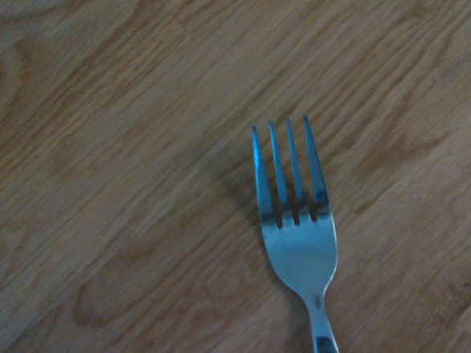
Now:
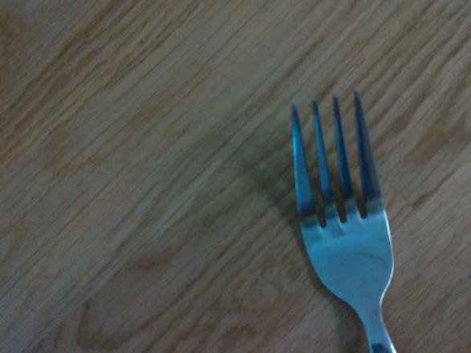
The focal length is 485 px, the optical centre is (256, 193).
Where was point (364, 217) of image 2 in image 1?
[314, 220]
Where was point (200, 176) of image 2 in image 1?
[180, 183]
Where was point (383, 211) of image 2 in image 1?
[331, 216]
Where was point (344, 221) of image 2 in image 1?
[297, 223]
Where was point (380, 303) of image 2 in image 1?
[324, 294]
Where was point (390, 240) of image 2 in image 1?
[335, 240]
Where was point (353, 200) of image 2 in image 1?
[306, 206]
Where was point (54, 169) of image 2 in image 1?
[60, 175]
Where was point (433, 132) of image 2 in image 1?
[378, 150]
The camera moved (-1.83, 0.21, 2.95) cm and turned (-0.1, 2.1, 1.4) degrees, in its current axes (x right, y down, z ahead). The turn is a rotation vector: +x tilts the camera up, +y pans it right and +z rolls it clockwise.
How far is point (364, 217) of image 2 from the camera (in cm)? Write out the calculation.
Match in image 1: (314, 220)
Lens distortion: small
Without the rotation = (314, 220) rotated by (0.1, -2.1, -1.4) degrees = (297, 218)
Parallax in x = 297 − 364 = -67 px
Pixels from centre = 297 − 256 = 41 px
Depth = (focal length × move right − pixels from centre × move ahead) / parallax = (485 × (-1.83) − 41 × 2.95) / (-67) = (-887.55 − 120.95) / (-67) = -1008.5 / (-67) = 15.1 cm
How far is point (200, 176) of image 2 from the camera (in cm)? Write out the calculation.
Match in image 1: (180, 183)
Lens distortion: small
Without the rotation = (180, 183) rotated by (0.1, -2.1, -1.4) degrees = (161, 184)
Parallax in x = 161 − 200 = -39 px
Pixels from centre = 161 − 256 = -95 px
Depth = (focal length × move right − pixels from centre × move ahead) / parallax = (485 × (-1.83) − (-95) × 2.95) / (-39) = (-887.55 − (-280.25)) / (-39) = -607.3 / (-39) = 15.6 cm
